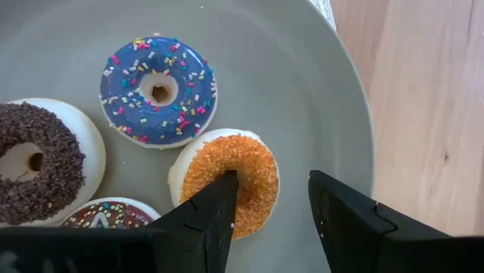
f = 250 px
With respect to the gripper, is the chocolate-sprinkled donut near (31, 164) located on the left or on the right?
For alignment with the chocolate-sprinkled donut near (31, 164), the direction of travel is left.
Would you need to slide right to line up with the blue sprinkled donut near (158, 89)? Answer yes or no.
no
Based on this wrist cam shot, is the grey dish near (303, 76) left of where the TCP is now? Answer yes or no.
no
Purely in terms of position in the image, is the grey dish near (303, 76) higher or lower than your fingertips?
The grey dish near (303, 76) is higher in the image.
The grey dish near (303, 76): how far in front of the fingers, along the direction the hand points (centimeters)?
For the fingertips to be even with the grey dish near (303, 76), the arm must advance 3.8 centimeters.
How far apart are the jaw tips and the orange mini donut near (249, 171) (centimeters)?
Right now, the orange mini donut near (249, 171) is 1.4 centimeters from the gripper tips.
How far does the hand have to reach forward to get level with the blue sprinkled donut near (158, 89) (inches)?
The approach-axis offset between the TCP and the blue sprinkled donut near (158, 89) is 0.3 inches.
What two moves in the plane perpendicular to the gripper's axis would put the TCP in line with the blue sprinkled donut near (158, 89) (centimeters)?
In the gripper's own frame, pointing the fingers straight at the blue sprinkled donut near (158, 89) calls for a shift of 4.6 centimeters to the left and 4.0 centimeters up.
